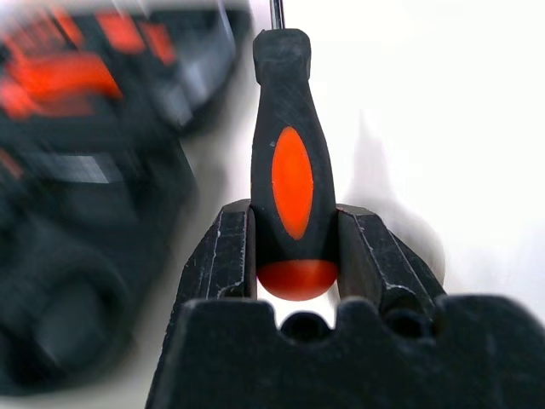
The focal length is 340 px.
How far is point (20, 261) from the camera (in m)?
0.169
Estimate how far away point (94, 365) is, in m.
0.132
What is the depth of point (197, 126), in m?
0.204
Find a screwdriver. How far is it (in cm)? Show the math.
Position in the image: (294, 208)
Opposite edges: (252, 152), (327, 148)
Size in the image = √((327 − 252)² + (152 − 148)²) = 75 px
True size ≈ 2.1 cm
Distance = focal length × true size ÷ size in the image = 340 × 2.1 ÷ 75 = 9.5 cm
